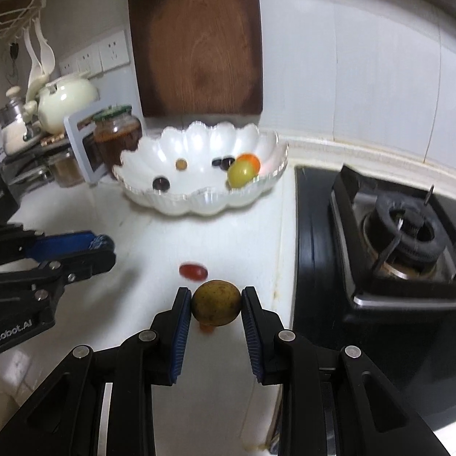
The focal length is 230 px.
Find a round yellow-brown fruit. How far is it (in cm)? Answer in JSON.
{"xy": [216, 303], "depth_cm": 10.9}
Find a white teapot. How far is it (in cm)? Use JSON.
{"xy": [67, 100], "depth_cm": 34.2}
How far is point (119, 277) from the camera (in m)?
0.251
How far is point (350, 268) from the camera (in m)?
0.196
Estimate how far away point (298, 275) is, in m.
0.227
